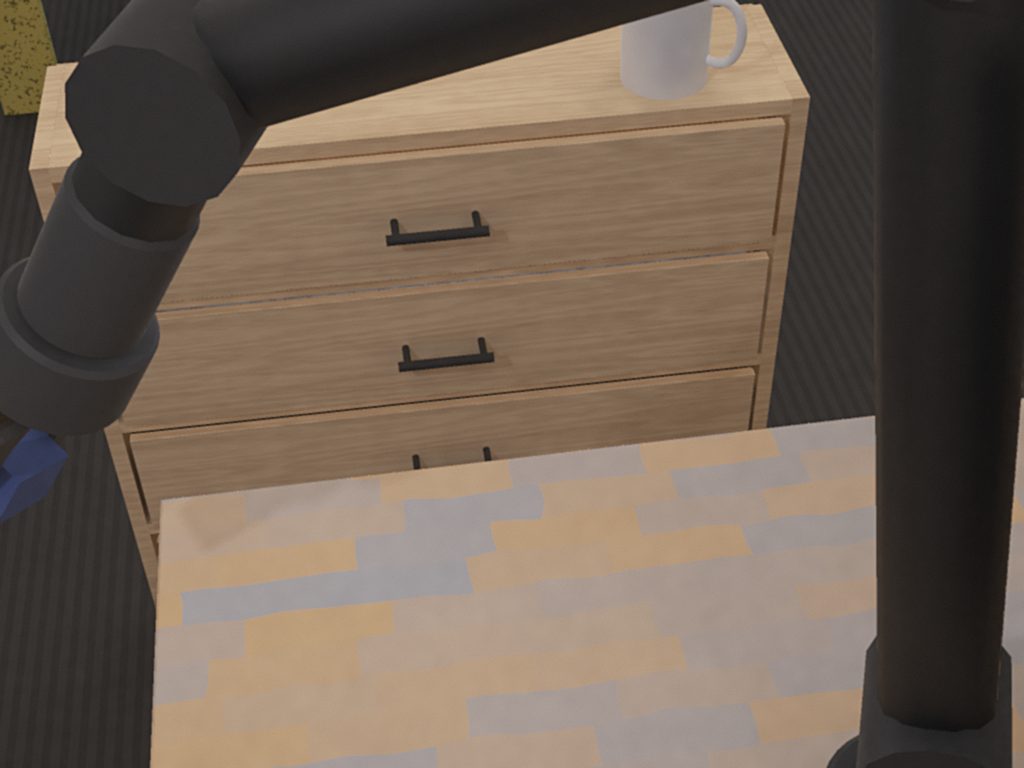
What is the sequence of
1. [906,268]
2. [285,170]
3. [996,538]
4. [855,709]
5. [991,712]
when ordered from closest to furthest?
[906,268] → [996,538] → [991,712] → [855,709] → [285,170]

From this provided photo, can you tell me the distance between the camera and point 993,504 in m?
0.607

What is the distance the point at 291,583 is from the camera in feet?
3.128

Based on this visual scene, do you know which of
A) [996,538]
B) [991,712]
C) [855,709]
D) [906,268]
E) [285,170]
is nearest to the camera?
[906,268]

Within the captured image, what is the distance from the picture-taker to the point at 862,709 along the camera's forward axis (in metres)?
0.752

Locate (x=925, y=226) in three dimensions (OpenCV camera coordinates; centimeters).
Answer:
(14.4, -5.5, 51.9)

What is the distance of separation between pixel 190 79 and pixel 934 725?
444mm

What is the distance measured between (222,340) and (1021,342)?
43.04 inches

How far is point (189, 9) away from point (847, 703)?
1.810 feet

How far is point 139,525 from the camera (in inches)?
67.76

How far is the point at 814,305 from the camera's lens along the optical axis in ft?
8.282

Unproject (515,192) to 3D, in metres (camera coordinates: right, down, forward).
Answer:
(0.003, -0.188, 1.462)

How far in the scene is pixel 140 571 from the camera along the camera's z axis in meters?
2.123

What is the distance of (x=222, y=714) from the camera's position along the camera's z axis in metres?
0.881

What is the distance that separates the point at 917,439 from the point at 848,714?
0.335 m

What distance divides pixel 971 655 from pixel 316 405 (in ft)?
3.419

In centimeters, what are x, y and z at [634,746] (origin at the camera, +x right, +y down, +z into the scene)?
(7.1, 20.9, 85.9)

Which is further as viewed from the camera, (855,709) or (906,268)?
(855,709)

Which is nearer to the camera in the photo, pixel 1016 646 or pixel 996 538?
pixel 996 538

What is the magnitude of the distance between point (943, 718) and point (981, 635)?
2.26 inches

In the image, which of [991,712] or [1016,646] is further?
[1016,646]

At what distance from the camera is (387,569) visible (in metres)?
0.960

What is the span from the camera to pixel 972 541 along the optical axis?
61.8 centimetres
